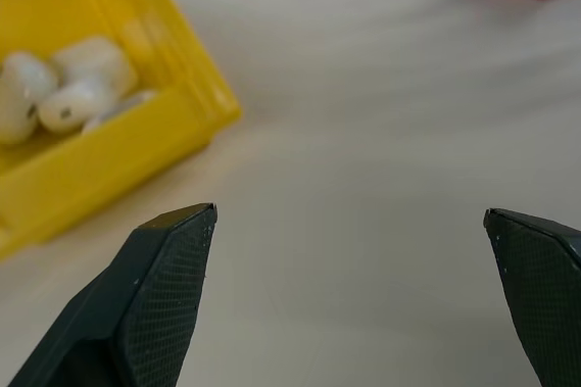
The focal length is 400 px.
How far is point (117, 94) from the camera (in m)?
0.239
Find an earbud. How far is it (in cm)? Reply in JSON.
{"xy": [90, 96], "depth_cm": 22.4}
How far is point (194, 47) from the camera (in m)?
0.185
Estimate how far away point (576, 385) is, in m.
0.067
